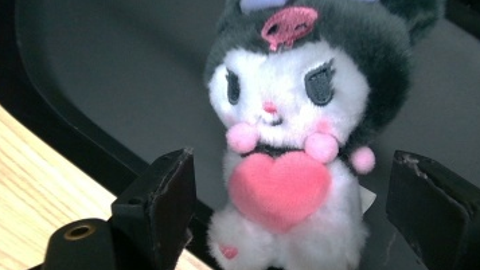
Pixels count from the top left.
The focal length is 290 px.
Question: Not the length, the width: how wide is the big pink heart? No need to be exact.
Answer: 1 in

